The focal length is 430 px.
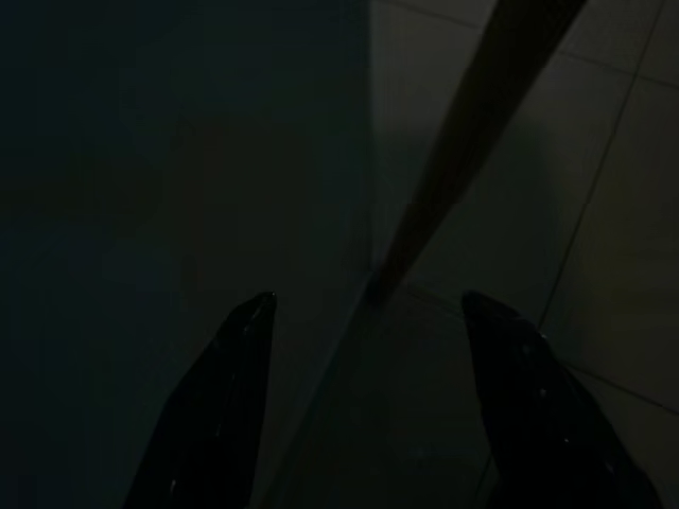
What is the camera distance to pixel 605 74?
2.816 ft

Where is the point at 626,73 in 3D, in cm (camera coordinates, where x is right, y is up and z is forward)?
(56.7, 35.9, 85.5)

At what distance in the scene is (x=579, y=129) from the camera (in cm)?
83.1

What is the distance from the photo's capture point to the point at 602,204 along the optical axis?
784mm

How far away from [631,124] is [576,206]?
210mm

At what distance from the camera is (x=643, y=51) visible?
2.834 feet

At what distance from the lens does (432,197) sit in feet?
1.426

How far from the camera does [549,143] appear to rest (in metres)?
0.826

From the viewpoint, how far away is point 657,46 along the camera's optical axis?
86.4 centimetres

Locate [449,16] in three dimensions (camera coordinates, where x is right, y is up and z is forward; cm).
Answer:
(22.8, 50.5, 91.5)

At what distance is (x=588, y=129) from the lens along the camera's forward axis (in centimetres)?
82.9

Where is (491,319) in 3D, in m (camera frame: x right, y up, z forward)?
(0.032, -0.014, 0.094)

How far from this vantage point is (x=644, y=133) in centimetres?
81.8
